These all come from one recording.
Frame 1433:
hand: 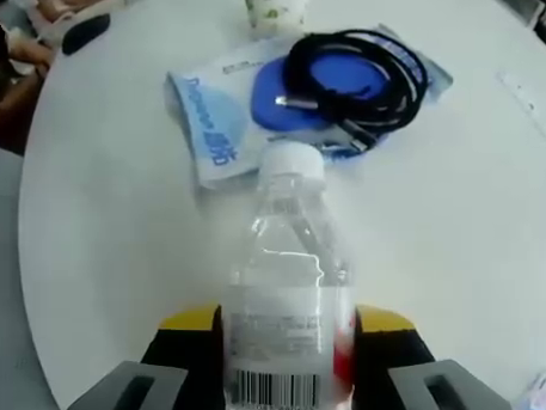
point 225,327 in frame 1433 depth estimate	0.084 metres.
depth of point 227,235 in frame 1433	0.143 metres.
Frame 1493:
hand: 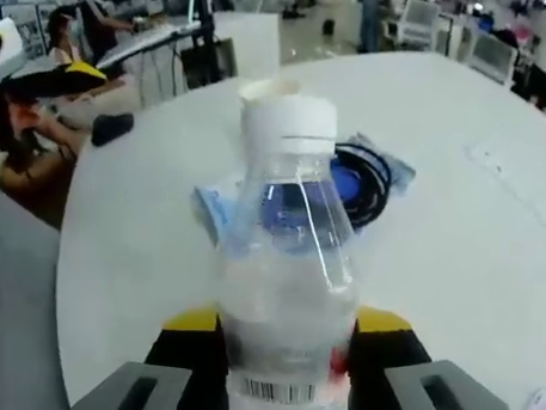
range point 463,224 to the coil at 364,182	0.123 metres.
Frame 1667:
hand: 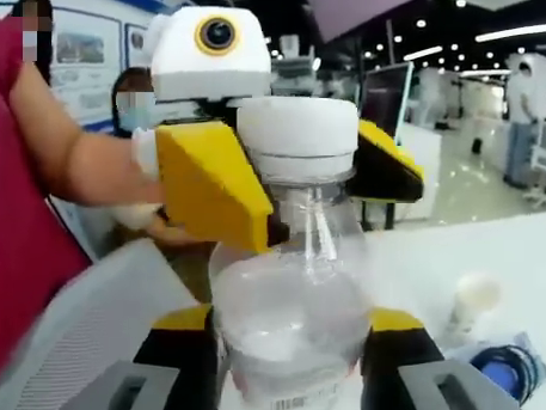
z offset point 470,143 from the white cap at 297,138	3.554 metres.
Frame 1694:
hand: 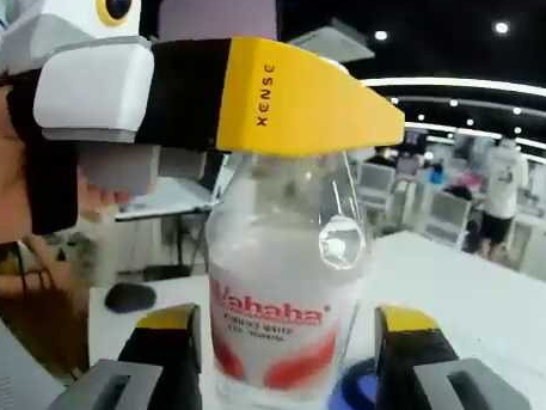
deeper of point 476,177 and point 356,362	Point 476,177.
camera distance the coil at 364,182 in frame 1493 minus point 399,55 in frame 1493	-0.402 metres.
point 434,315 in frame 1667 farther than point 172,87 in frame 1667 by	0.166 metres.
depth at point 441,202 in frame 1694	2.121 metres.
